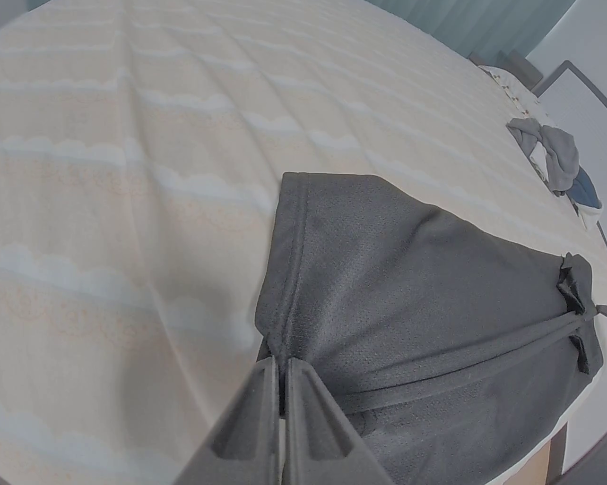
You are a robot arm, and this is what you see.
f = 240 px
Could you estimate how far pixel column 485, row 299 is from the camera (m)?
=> I'd estimate 0.172 m.
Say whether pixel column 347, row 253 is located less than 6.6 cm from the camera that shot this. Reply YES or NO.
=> NO.
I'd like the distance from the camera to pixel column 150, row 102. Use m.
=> Around 0.147 m.
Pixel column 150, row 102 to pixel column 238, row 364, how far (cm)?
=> 18.8 cm or so.
